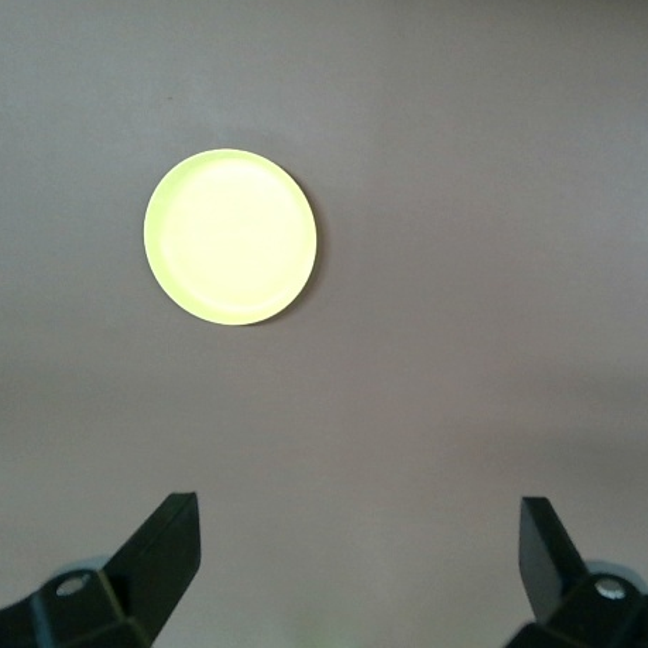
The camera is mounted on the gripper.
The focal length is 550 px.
object width the yellow plate - 186 mm.
